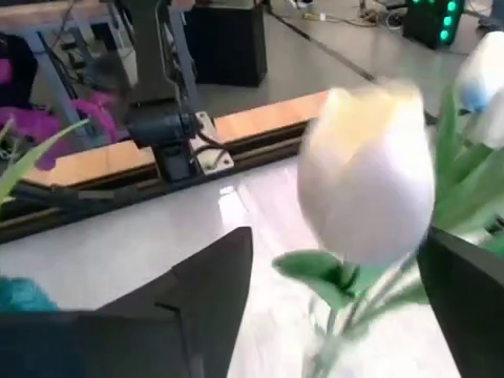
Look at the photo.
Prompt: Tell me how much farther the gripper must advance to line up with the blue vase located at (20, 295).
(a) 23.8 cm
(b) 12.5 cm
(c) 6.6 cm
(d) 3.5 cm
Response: (b) 12.5 cm

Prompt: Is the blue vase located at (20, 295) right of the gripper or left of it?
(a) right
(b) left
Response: (b) left

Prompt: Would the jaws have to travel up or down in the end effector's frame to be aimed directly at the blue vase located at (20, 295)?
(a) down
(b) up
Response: (a) down

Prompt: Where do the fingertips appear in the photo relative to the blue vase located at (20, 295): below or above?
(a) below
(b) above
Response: (b) above

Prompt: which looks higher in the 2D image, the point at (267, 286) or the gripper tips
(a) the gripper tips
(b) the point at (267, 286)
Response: (a) the gripper tips

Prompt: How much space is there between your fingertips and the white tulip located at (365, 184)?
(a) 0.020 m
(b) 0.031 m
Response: (b) 0.031 m

